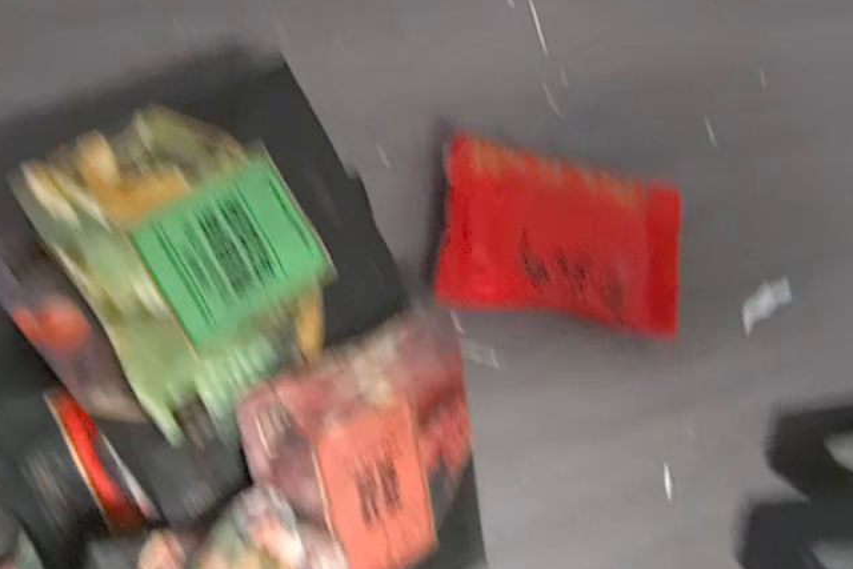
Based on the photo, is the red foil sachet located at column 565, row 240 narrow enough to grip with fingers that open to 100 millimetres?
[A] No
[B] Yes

B

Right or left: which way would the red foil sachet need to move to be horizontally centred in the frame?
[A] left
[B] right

A

